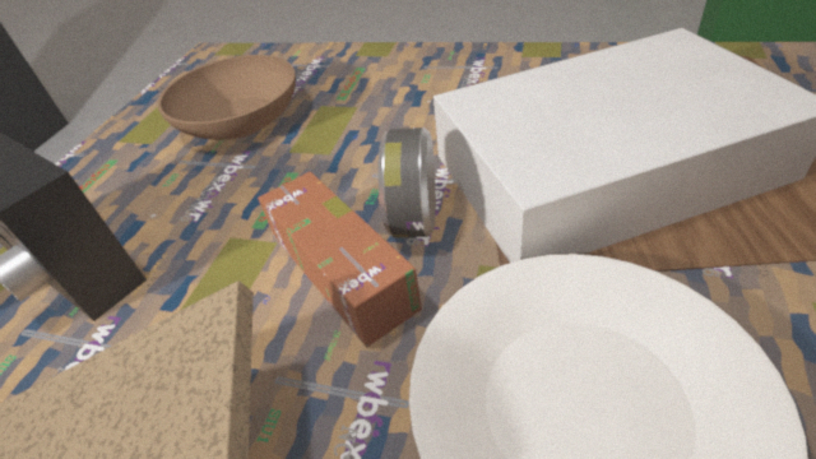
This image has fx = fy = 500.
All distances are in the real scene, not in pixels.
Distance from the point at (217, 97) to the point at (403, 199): 0.354 metres
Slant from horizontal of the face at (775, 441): 28°
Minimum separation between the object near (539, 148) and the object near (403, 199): 0.019 metres
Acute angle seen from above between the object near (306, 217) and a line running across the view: 53°
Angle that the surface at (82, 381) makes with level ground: 19°
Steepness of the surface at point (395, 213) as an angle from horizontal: 82°
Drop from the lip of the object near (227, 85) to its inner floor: 0.038 metres
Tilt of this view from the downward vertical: 46°
